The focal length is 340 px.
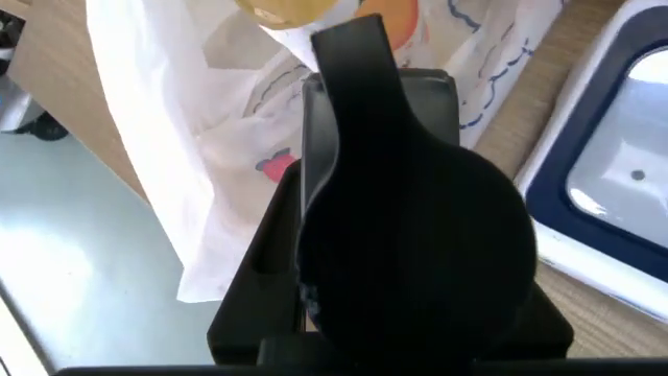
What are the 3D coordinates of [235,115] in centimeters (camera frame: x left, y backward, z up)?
(7.2, -25.5, 5.2)

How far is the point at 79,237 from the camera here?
1.50 meters

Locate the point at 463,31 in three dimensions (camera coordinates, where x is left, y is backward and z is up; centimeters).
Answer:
(-7.9, -20.3, 9.1)

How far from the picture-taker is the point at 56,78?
377 millimetres

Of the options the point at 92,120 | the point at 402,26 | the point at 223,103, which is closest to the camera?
the point at 402,26

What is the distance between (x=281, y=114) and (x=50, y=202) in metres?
1.86

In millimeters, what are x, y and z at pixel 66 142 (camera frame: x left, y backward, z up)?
(1250, -1598, 200)

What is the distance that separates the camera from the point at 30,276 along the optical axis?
158.3 centimetres

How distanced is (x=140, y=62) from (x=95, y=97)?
9.53 inches

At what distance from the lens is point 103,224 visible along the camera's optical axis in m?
1.45

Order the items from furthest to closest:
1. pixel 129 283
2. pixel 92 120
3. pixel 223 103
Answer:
pixel 129 283
pixel 92 120
pixel 223 103

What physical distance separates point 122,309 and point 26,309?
597 millimetres

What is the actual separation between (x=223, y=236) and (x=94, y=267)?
1.60m

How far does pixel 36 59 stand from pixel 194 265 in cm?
39.4

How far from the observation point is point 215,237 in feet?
0.62

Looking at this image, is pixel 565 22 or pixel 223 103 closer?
pixel 565 22

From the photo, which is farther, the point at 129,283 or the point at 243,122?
the point at 129,283

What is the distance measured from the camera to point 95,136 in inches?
13.43

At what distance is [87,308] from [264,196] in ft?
5.29

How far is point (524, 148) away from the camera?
18.9 cm

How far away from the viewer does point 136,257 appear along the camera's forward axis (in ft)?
4.46

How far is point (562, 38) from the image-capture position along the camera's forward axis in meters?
0.19

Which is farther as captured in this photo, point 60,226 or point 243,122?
point 60,226
